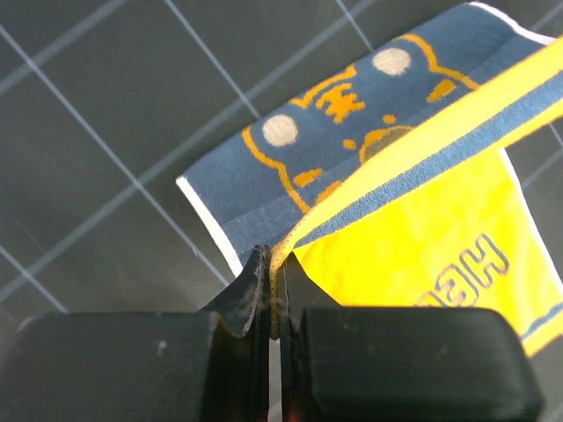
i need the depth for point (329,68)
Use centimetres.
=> 28 cm
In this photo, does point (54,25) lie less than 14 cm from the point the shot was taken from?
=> No
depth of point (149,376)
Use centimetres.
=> 3 cm
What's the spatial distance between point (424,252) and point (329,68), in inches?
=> 7 in
